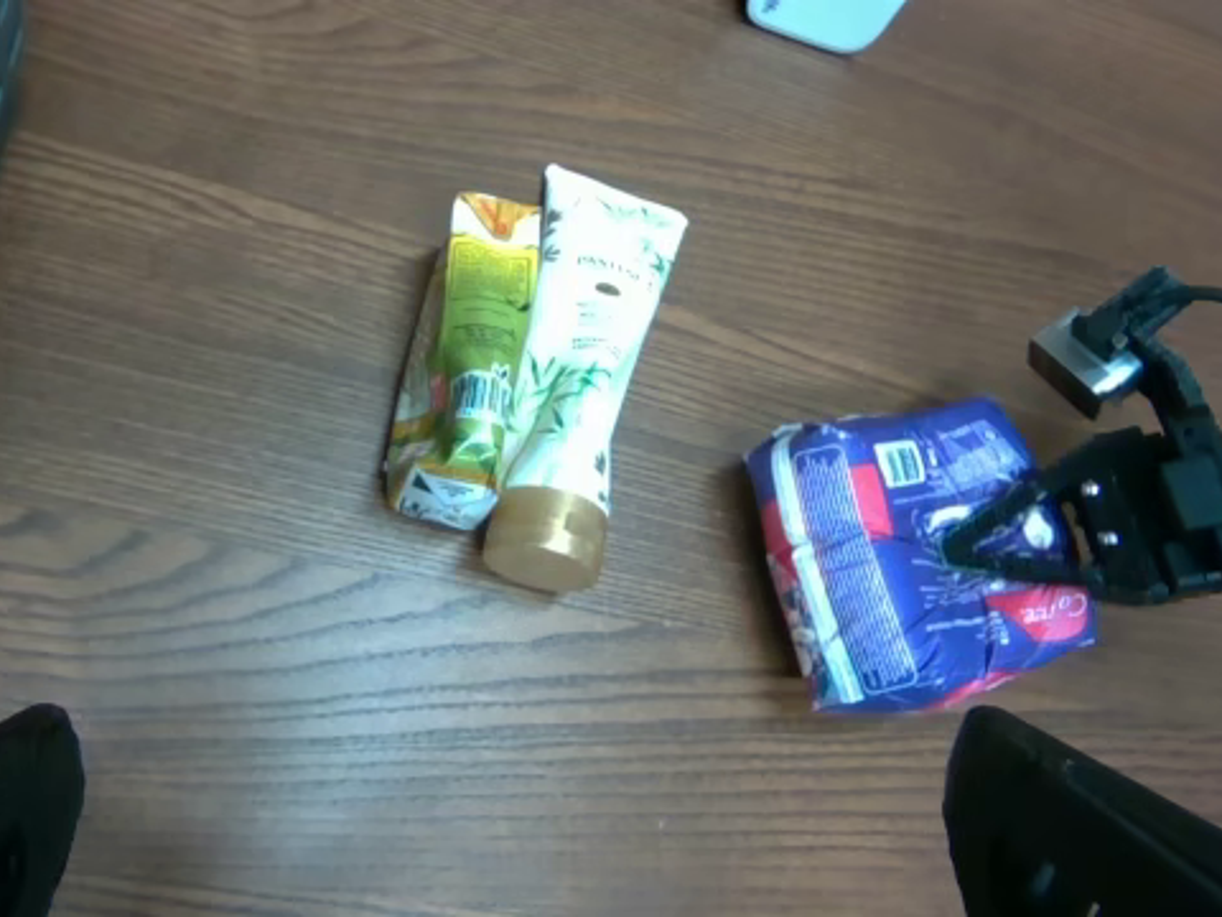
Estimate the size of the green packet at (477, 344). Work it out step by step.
Physical span ≈ 13.9 cm
Opposite edges: (438, 521), (509, 203)
Apparent span = √((509 − 438)² + (521 − 203)²) = 326 px
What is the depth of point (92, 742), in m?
0.298
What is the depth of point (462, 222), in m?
0.348
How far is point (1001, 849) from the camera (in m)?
0.079
